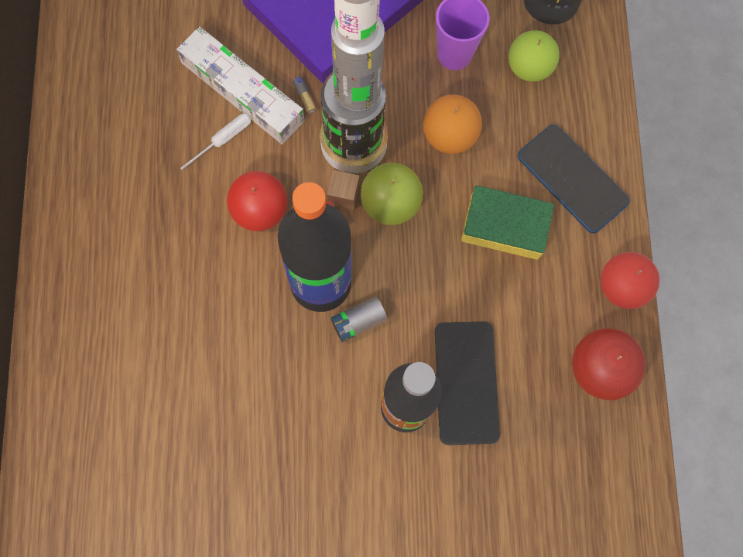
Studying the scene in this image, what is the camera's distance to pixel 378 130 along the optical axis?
1060 millimetres

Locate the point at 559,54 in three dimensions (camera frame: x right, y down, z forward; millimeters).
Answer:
(241, -288, 1150)

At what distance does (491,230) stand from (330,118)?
0.24 meters

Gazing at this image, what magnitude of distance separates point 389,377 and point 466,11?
0.50 meters

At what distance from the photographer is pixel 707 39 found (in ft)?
6.22

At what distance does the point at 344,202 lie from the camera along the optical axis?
1.11 meters

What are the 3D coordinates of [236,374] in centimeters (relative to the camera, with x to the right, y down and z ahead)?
(-16.2, 11.5, 107.5)

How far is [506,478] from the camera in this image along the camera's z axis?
1.05 metres

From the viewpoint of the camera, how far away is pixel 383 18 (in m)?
1.17

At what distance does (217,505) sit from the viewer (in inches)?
40.73

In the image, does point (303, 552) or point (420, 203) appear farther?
point (420, 203)

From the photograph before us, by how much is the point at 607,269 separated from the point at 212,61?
0.56 m

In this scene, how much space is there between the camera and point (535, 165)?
1143 mm

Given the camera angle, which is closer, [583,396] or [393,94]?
[583,396]

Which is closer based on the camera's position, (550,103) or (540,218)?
(540,218)

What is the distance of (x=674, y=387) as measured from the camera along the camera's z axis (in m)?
1.70

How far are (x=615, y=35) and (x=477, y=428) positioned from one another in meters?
0.56
